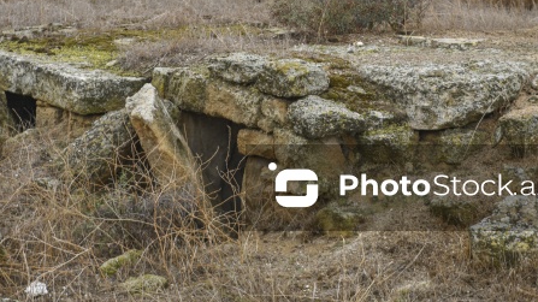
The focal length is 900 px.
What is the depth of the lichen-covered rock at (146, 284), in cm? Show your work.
Edge pixels: (119, 284), (167, 281)
Physical size ≈ 24.0 cm
Size in pixels = √((167 − 119)² + (284 − 281)²) = 48 px
Depth = focal length × physical size ÷ size in pixels = 900 × 24.0 ÷ 48 = 450.0 cm
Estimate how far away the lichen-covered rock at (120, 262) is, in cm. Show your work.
Edge pixels: (100, 273), (141, 250)
Physical size ≈ 24.5 cm
Size in pixels = √((141 − 100)² + (273 − 250)²) = 47 px
Depth = focal length × physical size ÷ size in pixels = 900 × 24.5 ÷ 47 = 469.1 cm
